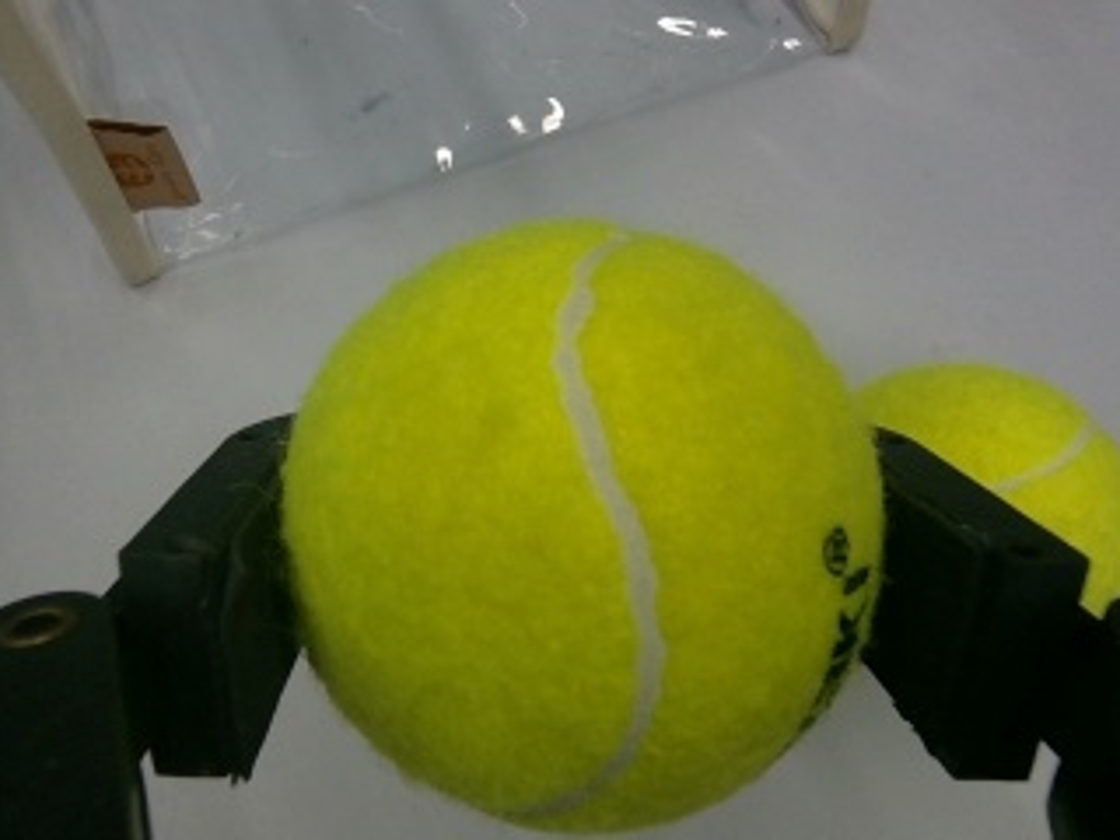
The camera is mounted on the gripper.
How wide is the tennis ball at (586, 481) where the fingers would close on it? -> roughly 2.2 inches
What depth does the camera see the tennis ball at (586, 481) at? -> roughly 2.4 inches
